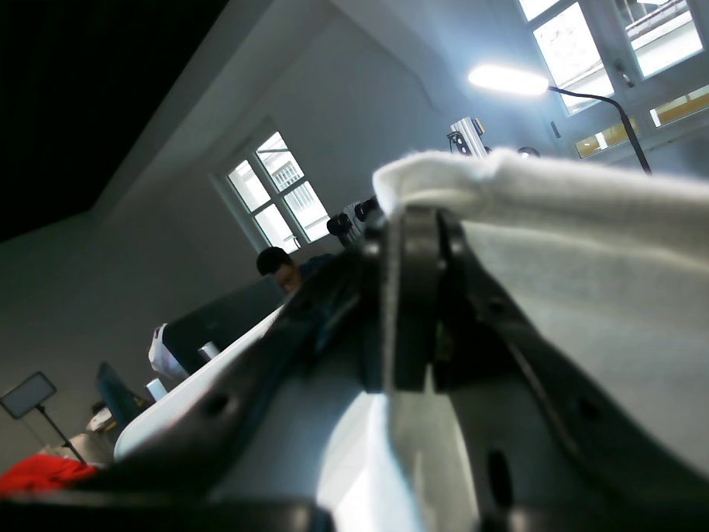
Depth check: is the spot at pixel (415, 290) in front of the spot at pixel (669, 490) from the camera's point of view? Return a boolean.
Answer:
False
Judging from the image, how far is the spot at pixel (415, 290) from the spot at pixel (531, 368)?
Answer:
Around 3.4 cm
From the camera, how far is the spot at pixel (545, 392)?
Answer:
Around 6.0 cm
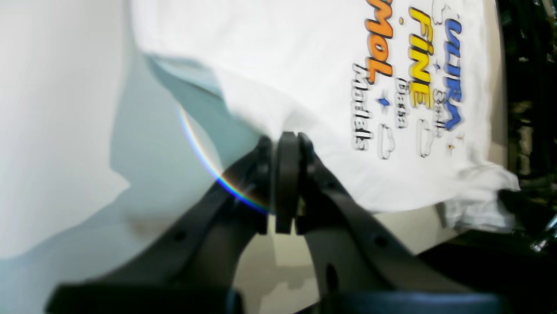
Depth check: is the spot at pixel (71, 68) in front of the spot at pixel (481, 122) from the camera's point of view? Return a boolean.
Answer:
True
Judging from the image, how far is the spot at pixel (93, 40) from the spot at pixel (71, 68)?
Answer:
Around 2.3 cm
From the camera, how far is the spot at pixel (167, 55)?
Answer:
Around 17.3 cm
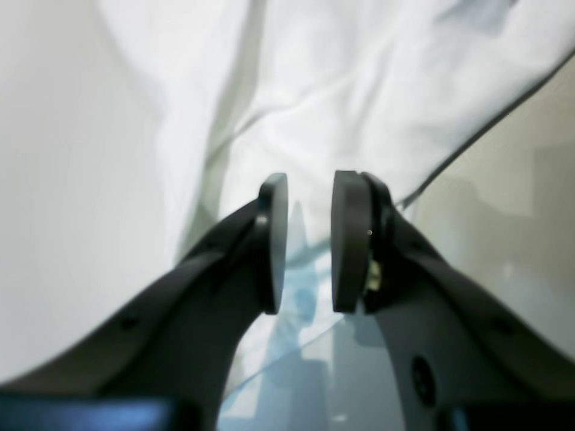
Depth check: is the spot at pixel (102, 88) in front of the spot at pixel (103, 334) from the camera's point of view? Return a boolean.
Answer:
False
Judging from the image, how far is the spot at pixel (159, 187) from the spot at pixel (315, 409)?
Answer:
Around 14.6 cm
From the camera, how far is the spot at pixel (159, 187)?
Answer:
Around 18.5 cm
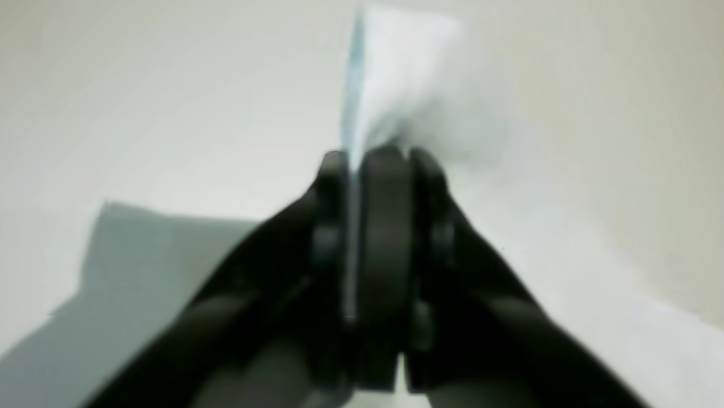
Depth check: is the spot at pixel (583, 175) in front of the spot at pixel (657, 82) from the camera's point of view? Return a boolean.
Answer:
True
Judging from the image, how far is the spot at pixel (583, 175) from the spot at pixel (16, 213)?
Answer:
Around 29.6 cm
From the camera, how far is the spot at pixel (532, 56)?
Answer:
Around 36.2 cm
